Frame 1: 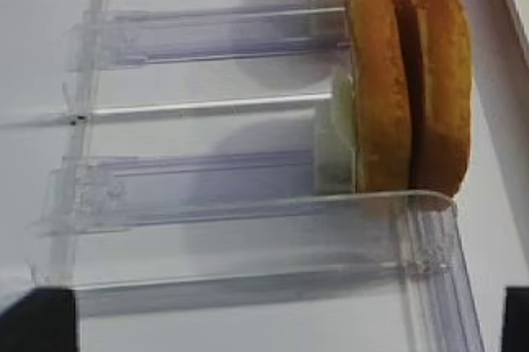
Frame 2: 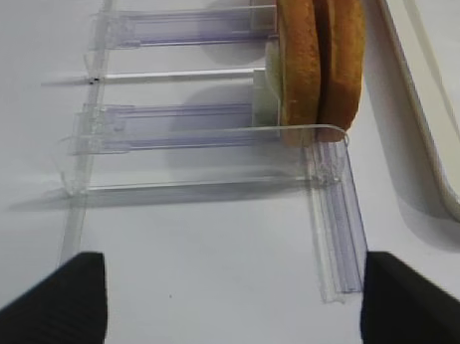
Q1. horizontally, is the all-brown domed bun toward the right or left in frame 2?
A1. right

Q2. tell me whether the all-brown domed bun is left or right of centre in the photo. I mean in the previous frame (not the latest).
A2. right

